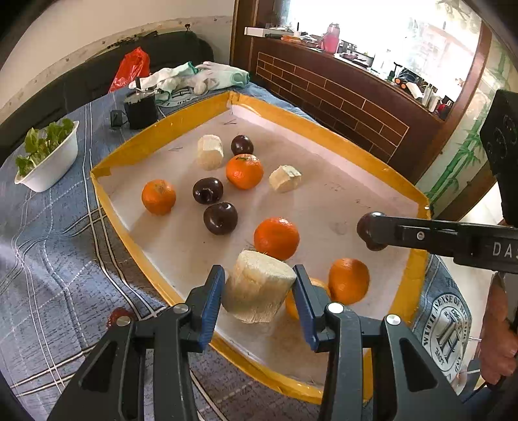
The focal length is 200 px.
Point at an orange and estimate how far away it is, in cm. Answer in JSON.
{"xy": [243, 170], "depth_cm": 18.6}
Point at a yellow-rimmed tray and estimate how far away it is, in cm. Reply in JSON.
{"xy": [346, 183], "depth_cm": 22.3}
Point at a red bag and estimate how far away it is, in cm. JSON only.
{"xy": [125, 75], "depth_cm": 60.8}
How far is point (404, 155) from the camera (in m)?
0.613
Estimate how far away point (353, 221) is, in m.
0.194
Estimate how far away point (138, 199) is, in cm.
18.8
